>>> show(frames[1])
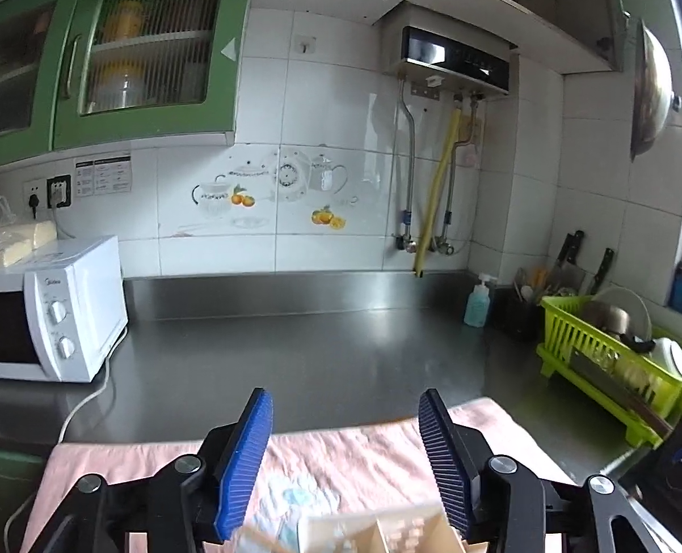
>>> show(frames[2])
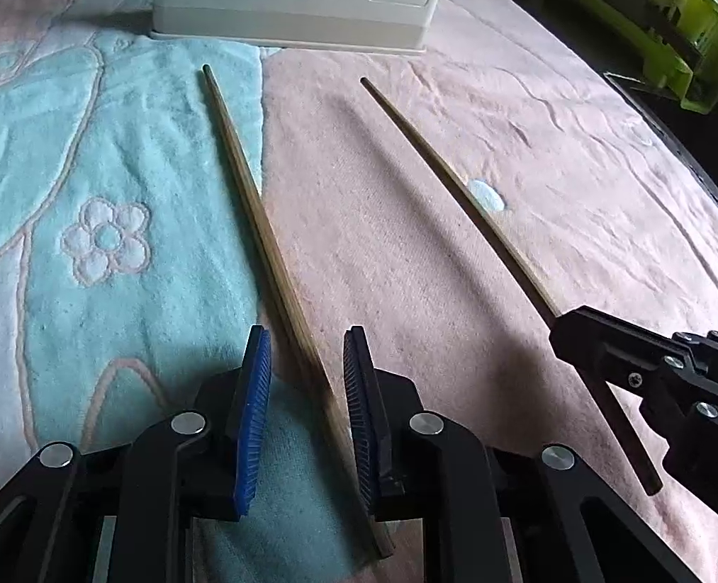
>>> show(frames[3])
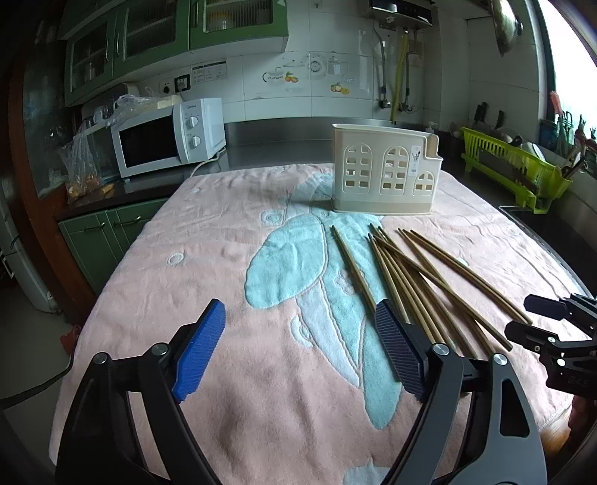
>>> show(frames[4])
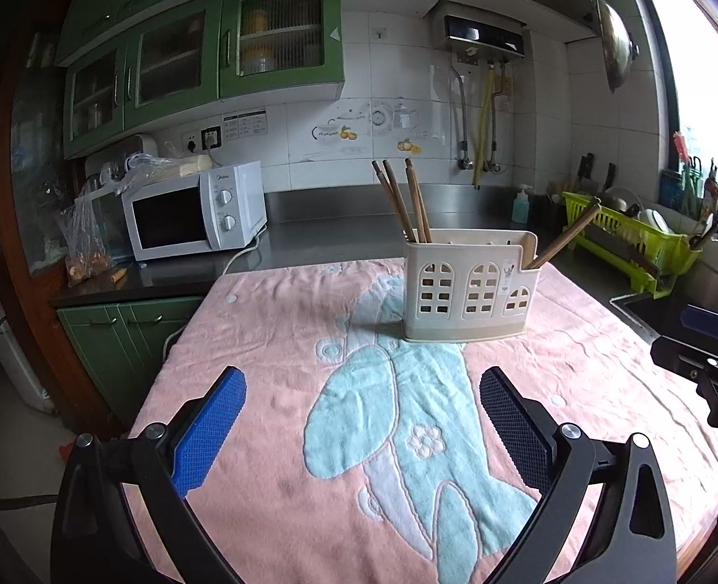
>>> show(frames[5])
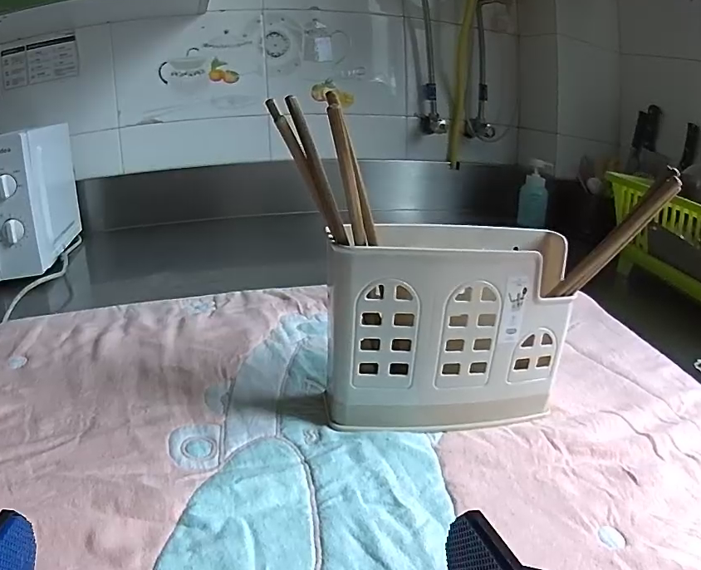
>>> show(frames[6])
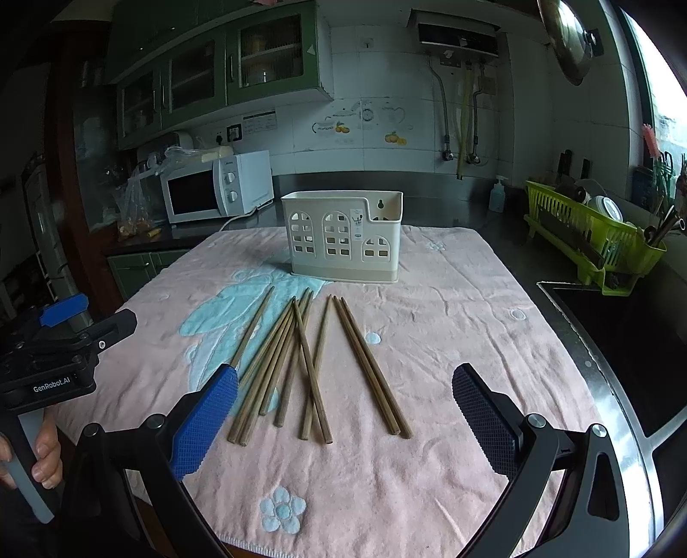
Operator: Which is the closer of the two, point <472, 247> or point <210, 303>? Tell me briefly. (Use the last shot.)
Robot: Point <210, 303>, it seems.
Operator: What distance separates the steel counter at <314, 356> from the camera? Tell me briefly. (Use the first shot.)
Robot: Close to 30.6 inches.
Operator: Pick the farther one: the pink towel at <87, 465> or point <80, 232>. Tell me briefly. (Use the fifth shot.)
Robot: Point <80, 232>, I'd say.
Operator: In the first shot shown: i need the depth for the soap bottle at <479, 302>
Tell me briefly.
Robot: It's about 39.3 inches away.
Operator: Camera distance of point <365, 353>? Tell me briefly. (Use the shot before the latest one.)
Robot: Estimated at 14.2 inches.
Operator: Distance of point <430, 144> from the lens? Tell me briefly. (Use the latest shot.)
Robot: Roughly 40.4 inches from the viewpoint.
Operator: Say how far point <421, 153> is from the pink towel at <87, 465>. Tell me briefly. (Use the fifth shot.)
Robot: It comes to 43.0 inches.
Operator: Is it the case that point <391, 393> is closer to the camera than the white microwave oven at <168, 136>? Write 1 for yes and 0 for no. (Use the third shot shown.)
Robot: 1
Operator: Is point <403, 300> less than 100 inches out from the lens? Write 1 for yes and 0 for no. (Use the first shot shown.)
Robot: 1
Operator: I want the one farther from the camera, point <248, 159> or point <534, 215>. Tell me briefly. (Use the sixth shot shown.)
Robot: Point <248, 159>, I'd say.
